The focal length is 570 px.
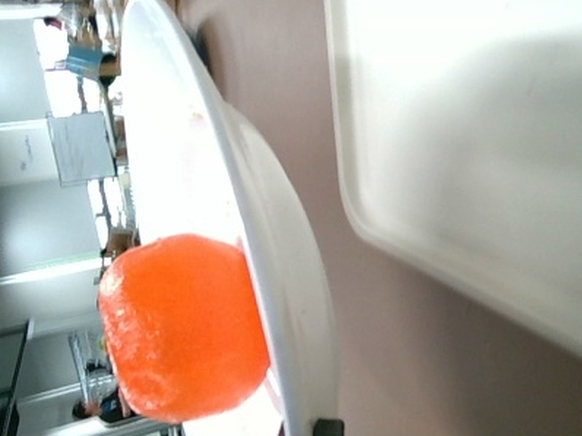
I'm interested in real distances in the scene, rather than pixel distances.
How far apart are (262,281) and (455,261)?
167mm

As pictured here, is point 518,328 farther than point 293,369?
Yes

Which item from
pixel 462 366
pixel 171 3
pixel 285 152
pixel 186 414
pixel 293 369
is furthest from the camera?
pixel 171 3

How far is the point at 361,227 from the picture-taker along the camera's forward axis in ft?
1.23

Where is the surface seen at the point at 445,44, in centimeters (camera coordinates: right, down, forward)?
(7.0, -7.8, 25.3)

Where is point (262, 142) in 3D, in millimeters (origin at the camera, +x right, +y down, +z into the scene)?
(-9, -24, 182)

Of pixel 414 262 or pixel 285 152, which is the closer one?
pixel 414 262

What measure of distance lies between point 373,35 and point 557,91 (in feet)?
0.47

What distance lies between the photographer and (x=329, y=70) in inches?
15.12

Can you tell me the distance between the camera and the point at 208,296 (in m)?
0.19

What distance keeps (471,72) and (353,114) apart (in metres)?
0.13

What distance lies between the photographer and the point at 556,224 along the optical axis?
202 millimetres

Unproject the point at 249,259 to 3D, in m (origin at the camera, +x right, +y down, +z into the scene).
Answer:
(-0.009, 0.010, 0.132)

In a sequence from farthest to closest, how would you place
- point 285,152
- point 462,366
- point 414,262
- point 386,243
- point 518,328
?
point 285,152 → point 386,243 → point 414,262 → point 462,366 → point 518,328

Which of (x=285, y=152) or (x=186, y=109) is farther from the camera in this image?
(x=285, y=152)

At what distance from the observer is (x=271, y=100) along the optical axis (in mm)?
527

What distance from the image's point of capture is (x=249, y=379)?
0.19m

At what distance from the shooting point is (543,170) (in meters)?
0.20

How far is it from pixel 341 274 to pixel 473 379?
163 millimetres

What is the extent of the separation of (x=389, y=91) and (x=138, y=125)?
0.13 metres

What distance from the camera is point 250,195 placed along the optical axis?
0.435 feet

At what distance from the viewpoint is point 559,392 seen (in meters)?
0.22

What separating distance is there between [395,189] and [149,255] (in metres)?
0.17
